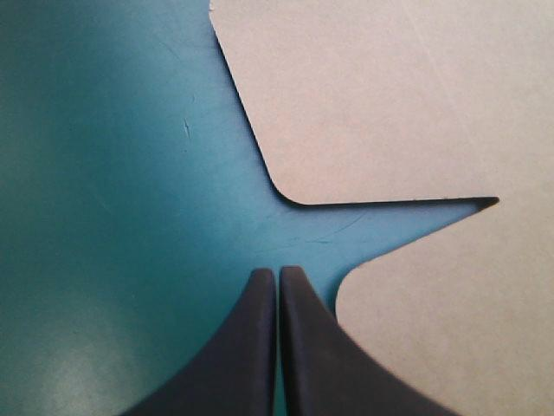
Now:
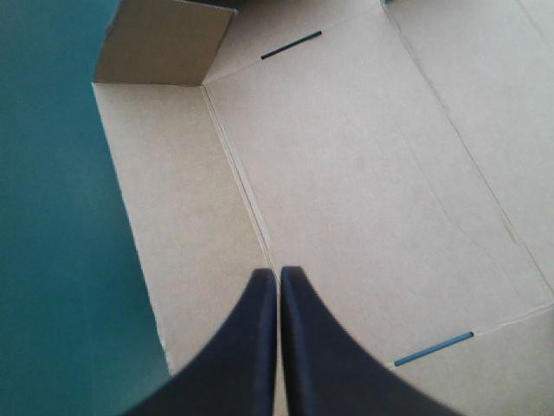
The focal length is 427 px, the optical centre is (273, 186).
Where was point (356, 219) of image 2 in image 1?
out of view
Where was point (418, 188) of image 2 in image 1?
out of view
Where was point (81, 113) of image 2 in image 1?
out of view
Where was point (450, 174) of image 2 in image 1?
out of view
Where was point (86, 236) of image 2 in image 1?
out of view
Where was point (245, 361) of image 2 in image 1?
on the gripper
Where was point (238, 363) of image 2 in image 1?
on the gripper
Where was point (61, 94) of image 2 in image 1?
out of view
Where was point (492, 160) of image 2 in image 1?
out of view
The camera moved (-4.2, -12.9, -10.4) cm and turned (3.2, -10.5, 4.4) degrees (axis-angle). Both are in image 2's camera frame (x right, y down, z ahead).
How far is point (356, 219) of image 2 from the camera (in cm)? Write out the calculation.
Match in image 1: out of view, so can't triangulate
Depth ≈ 34.8 cm
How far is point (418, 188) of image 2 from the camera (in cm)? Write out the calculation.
Match in image 1: out of view, so can't triangulate
Depth ≈ 34.5 cm
